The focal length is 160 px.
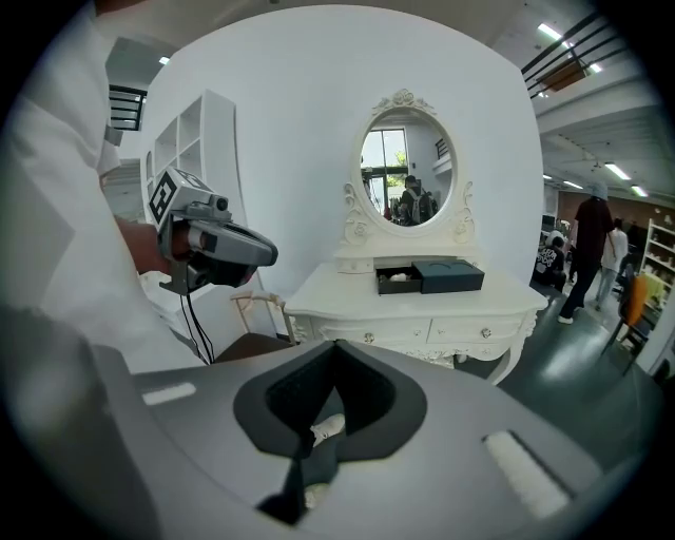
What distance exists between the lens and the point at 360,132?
0.648 meters

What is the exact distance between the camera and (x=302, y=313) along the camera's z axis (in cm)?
53.9

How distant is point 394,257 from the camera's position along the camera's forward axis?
0.726 meters

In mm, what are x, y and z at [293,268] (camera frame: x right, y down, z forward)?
(-283, 17, 1026)

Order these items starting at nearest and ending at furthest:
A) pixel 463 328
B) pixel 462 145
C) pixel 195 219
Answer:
pixel 195 219, pixel 463 328, pixel 462 145

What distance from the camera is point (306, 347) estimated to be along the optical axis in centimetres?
9.4

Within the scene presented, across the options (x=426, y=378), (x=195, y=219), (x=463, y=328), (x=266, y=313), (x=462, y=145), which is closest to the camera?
(x=426, y=378)

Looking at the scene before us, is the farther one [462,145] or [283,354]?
[462,145]

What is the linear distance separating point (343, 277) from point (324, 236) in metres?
0.290

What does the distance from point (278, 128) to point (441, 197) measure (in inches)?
39.69

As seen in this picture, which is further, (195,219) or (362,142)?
(362,142)

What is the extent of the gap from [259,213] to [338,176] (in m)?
0.555

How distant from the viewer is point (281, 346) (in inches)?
32.52

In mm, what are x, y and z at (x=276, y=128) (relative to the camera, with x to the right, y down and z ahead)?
(-357, -822, 742)

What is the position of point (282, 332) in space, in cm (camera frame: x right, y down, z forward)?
(-48.2, 59.2, 130.7)

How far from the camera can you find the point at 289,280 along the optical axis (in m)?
1.067

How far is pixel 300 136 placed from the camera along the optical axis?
2.420 feet

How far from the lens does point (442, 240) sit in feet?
2.466

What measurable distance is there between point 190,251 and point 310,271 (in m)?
0.847

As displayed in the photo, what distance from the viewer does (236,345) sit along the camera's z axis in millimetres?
811

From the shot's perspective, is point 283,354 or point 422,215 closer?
point 283,354

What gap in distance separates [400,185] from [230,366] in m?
0.921

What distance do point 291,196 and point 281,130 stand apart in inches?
16.54
